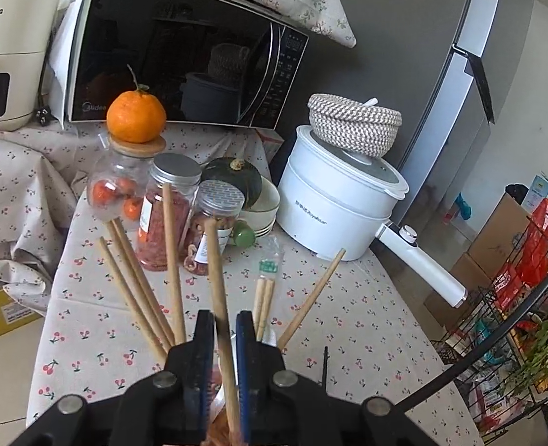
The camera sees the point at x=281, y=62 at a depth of 22.5 in.
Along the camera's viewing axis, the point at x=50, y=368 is 8.2 in out.
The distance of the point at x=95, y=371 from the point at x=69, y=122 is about 14.9 in.
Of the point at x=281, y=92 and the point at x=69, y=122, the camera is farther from the point at x=281, y=92.
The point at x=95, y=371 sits 9.2 in from the camera.
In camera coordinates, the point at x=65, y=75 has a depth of 13.5 in.
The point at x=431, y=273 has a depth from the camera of 19.2 in.
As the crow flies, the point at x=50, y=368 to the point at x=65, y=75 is 16.1 in.
